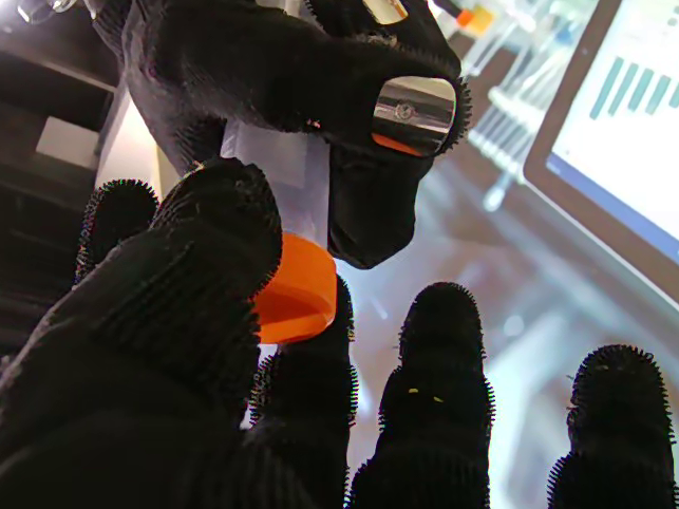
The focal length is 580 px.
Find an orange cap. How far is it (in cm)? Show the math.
Location: (296, 302)
Edge pixels: (278, 344), (321, 248)
Apparent span = √((321 - 278)² + (344 - 248)²) = 105 px
Real span ≈ 2.6 cm
Distance from the camera = focal length · real span / apparent span = 580 · 2.6 / 105 = 14.4 cm
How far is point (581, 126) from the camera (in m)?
0.759
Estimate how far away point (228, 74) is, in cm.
13.6
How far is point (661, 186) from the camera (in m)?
0.651
